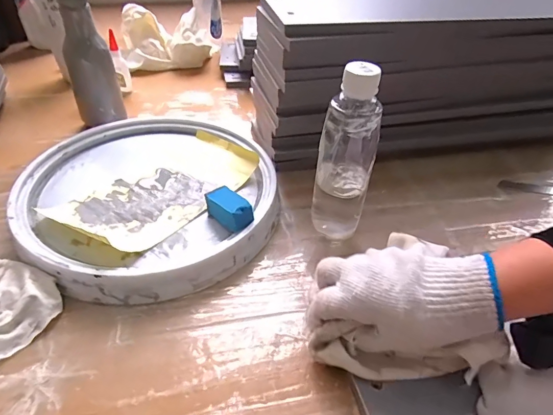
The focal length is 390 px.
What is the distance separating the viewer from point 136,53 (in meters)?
0.765

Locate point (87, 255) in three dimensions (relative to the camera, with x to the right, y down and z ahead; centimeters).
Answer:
(-18.8, 4.8, 38.9)

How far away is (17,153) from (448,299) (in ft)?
1.912

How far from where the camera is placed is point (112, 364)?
0.325 meters

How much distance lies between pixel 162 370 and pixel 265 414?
9.3 centimetres

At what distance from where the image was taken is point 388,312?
0.915 feet

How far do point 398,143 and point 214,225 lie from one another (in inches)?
11.92

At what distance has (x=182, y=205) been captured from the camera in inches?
17.63

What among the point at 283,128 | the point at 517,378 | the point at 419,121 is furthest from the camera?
the point at 419,121

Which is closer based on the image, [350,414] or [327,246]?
[350,414]

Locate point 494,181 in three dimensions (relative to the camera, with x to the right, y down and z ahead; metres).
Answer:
(0.314, -0.037, 0.564)

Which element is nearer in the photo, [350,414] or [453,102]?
[350,414]

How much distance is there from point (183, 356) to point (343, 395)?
5.41 inches

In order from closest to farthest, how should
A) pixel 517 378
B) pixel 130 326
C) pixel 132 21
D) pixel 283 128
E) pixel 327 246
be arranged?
pixel 517 378
pixel 130 326
pixel 327 246
pixel 283 128
pixel 132 21

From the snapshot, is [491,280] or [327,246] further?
[327,246]

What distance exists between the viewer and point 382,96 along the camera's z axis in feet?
1.697

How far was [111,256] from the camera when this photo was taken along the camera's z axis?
1.265 ft

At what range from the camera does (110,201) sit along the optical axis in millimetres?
450

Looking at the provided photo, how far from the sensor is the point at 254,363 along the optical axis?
33.4cm

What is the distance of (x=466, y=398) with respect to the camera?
0.303 metres

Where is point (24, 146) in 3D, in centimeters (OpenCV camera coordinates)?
(-36.9, -8.9, 57.3)

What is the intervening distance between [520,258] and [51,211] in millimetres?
439

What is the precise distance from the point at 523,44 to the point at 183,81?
0.578 meters
